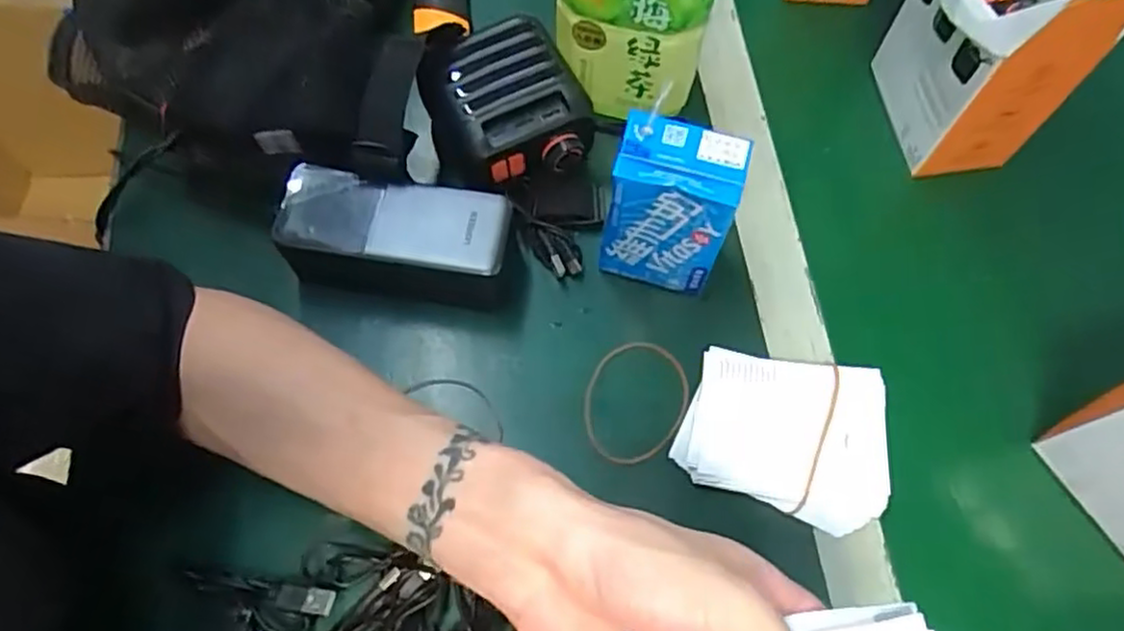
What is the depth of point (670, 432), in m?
0.419
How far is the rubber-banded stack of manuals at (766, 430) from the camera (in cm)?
40.4
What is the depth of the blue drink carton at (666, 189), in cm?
40.0
